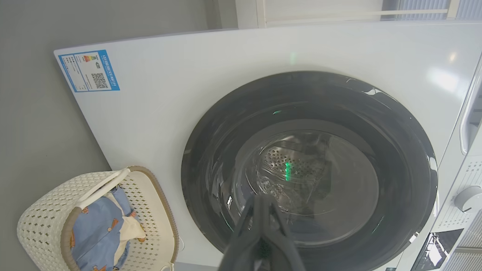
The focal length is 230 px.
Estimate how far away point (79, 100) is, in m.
0.437
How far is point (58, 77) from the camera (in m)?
0.422
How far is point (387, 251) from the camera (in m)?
0.459
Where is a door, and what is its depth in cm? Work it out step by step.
Position in the image: (212, 152)
Endpoints: (191, 133), (431, 211)
Apparent size = √((431 − 191)² + (211 − 133)²) = 252 px
Physical size ≈ 43.3 cm
Depth = focal length × physical size ÷ apparent size = 230 × 43.3 ÷ 252 = 39.5 cm
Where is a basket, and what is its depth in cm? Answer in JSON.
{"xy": [41, 207], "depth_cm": 36.2}
